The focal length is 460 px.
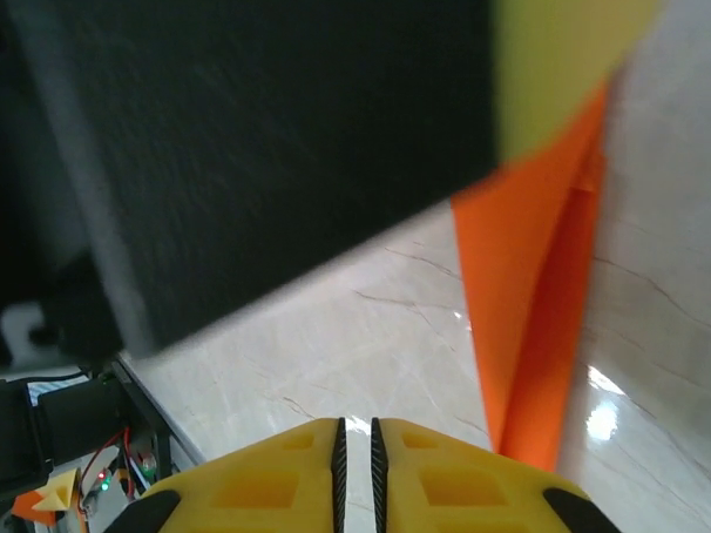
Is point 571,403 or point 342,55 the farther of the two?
point 571,403

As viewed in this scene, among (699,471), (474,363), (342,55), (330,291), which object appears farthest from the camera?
(330,291)

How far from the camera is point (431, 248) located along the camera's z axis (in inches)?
5.21

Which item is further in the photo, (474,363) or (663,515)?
(474,363)

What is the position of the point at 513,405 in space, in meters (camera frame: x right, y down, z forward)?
(0.040, 0.035, 0.116)

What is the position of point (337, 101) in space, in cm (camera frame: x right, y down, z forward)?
(-0.1, -1.2, 3.4)

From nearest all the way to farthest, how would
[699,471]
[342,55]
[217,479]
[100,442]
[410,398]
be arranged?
1. [342,55]
2. [217,479]
3. [699,471]
4. [410,398]
5. [100,442]

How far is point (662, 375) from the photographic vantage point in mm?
93

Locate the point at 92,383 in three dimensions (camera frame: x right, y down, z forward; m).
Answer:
(-0.230, 0.102, 0.397)

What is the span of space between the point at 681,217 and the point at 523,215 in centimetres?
3.0

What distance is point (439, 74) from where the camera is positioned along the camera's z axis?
0.034 metres

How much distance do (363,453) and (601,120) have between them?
135 mm

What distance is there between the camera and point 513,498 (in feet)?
0.199

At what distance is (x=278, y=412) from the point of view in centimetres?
21.5

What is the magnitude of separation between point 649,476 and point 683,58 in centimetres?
8.4

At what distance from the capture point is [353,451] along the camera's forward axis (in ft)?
0.578

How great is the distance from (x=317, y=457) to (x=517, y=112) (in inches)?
2.31

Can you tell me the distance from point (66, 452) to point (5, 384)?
7.2cm

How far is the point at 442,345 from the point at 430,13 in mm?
113

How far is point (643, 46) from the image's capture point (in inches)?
3.41

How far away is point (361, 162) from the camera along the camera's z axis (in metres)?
0.035

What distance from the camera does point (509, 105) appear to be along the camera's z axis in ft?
0.114

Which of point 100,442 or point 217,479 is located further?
point 100,442
